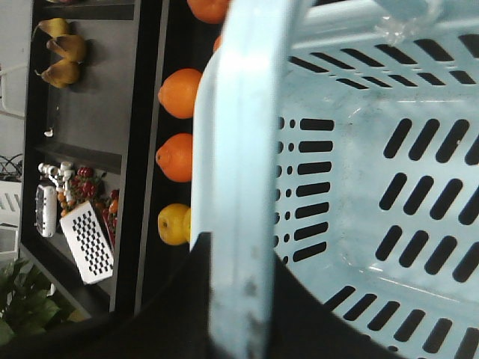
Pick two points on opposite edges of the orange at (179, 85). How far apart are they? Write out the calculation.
True size ≈ 8.8 cm
Edge pixels: (173, 115), (183, 68)
Apparent size = √((183 − 173)² + (115 − 68)²) = 48 px
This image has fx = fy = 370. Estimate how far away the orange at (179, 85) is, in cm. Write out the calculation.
Distance = focal length × true size / apparent size = 370 × 8.8 / 48 = 67.8 cm
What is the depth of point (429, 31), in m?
0.149
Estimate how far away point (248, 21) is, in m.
0.080
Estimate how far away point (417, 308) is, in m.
0.261
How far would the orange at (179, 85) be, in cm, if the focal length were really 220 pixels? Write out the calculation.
Distance = focal length × true size / apparent size = 220 × 8.8 / 48 = 40.3 cm
